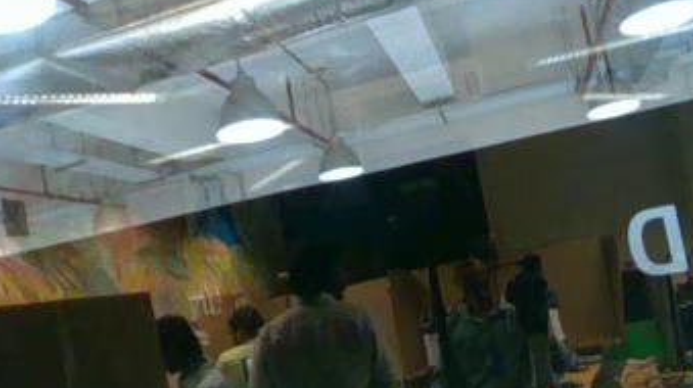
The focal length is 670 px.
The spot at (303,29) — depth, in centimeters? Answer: 104.2 cm
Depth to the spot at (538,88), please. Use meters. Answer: 0.909 m
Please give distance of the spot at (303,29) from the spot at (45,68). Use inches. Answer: 18.5 in
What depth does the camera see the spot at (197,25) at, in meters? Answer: 1.095 m
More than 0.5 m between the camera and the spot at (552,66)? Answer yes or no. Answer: yes
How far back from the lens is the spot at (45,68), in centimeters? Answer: 116.0 cm
